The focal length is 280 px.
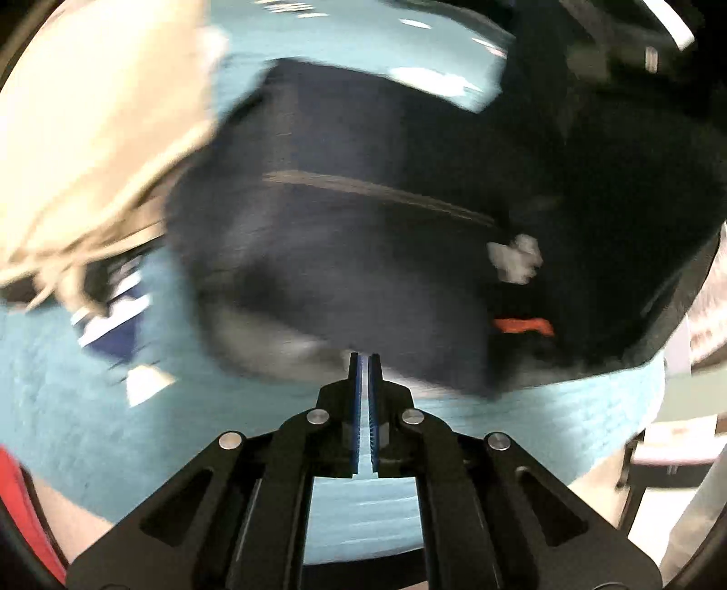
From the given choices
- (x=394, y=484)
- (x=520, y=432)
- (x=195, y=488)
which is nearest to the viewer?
(x=195, y=488)

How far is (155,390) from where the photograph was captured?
125 mm

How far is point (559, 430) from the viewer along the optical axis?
0.201m

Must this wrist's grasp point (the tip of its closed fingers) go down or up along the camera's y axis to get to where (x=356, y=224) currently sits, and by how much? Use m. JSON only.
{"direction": "up", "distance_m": 0.078}

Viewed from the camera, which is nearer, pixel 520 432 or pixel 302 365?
pixel 302 365

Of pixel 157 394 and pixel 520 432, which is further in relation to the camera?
pixel 520 432

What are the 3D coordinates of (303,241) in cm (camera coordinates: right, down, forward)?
(-3.6, -3.1, 16.2)

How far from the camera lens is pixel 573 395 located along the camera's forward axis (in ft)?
0.714

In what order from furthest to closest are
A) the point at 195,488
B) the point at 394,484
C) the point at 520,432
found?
the point at 520,432
the point at 394,484
the point at 195,488

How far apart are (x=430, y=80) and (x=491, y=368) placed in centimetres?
35.6

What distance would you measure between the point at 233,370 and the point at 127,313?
0.084 m

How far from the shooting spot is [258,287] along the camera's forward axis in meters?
0.150

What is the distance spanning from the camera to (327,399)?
85 mm

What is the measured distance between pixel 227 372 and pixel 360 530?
5.32 inches

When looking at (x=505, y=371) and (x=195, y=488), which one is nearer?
(x=195, y=488)

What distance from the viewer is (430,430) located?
67 mm

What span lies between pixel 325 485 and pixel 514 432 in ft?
0.517

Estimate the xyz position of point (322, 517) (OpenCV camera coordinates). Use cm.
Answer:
(-2.6, 14.2, 13.2)

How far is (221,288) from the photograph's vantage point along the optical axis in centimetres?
14.5

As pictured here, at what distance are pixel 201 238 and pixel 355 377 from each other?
0.127 metres

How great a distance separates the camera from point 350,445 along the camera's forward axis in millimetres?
67

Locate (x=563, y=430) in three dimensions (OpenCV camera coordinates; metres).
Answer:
(0.202, 0.140, 0.203)

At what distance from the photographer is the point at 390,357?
0.534 feet

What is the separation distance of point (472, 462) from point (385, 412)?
0.098 ft

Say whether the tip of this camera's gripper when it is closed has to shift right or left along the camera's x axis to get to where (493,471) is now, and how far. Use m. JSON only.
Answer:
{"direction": "right", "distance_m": 0.031}

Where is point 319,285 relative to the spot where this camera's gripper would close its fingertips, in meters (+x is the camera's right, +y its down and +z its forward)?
(-0.025, -0.039, 0.028)

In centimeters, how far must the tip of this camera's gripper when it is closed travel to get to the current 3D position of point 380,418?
5.6
